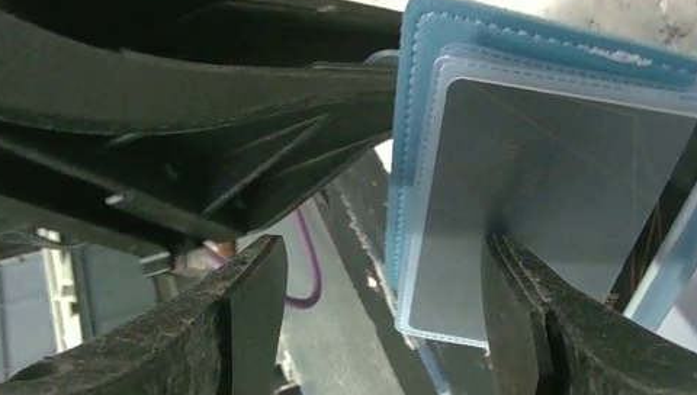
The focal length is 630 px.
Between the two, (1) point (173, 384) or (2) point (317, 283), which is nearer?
(1) point (173, 384)

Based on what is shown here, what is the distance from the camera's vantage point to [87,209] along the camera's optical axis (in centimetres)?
16.6

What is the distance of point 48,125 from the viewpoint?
0.427 ft

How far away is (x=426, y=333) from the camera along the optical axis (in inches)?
6.99

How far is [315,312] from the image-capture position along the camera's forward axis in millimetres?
561

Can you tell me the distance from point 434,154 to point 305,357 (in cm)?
57.3

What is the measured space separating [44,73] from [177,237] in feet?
0.238

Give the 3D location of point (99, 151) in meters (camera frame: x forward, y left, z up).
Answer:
(0.151, 0.057, 0.011)

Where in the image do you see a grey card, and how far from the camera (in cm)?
(564, 163), 12.7 cm

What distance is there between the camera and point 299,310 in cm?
63.3

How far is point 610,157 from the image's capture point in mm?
123

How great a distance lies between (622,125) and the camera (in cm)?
11.8

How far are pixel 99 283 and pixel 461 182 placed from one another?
7.033ft

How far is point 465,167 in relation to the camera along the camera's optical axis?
5.29 inches

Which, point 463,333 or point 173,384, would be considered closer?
point 173,384

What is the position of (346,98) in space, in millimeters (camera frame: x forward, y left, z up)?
(166, 0, 26)

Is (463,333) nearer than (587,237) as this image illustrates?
No
